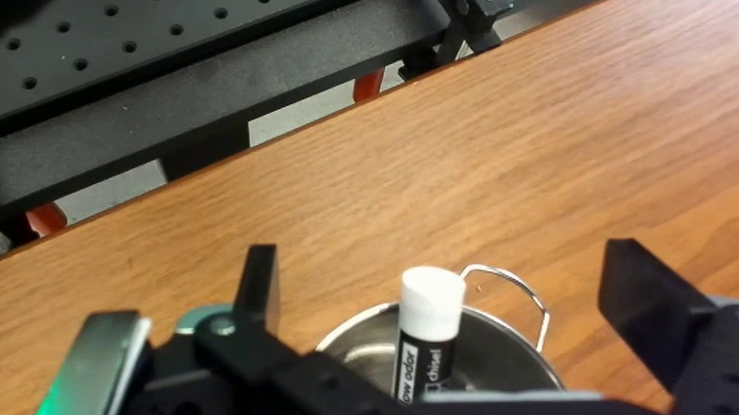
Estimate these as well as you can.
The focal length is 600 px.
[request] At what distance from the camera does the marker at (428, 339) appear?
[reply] Roughly 0.159 meters
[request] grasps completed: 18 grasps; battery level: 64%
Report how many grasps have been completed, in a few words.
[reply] 18 grasps
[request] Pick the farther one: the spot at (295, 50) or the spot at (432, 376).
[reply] The spot at (295, 50)
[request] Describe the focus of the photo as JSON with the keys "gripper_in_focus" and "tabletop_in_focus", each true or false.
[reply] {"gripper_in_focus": false, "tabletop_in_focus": true}
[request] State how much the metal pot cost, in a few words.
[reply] Can't tell from the photo.
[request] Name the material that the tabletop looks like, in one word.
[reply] Wood
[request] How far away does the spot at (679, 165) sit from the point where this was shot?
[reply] Roughly 0.302 meters
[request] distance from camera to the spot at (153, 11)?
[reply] Roughly 0.305 meters
